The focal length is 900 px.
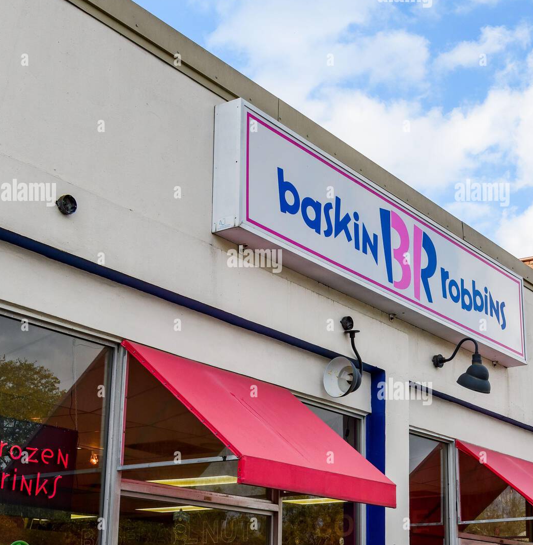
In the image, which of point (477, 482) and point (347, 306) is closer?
point (347, 306)

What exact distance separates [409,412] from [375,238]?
5.93ft

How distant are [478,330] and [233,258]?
384cm

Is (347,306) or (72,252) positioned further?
(347,306)

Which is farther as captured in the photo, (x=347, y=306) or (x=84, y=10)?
(x=347, y=306)

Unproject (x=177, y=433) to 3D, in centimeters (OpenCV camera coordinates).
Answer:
(-64, 116, 649)

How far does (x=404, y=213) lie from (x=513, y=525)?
4161mm

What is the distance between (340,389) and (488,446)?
3.21m

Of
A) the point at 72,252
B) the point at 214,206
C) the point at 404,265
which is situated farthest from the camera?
the point at 404,265

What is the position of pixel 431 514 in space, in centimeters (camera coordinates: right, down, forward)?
(172, 251, 937)

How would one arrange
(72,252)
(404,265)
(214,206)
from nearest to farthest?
1. (72,252)
2. (214,206)
3. (404,265)

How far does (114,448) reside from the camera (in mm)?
6036

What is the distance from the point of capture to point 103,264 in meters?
5.98

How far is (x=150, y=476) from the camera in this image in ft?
20.4

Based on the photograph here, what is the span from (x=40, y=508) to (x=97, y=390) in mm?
940

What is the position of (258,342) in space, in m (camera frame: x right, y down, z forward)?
(-0.07, 0.57, 7.34)

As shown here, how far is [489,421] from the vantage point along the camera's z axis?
10.5 meters

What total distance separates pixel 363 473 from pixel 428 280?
299 cm

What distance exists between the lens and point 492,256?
10.9 meters

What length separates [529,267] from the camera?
11.8 meters

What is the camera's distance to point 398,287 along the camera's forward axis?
8.62 meters

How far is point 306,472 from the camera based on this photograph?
6.01 meters

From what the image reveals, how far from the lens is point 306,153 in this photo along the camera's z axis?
306 inches
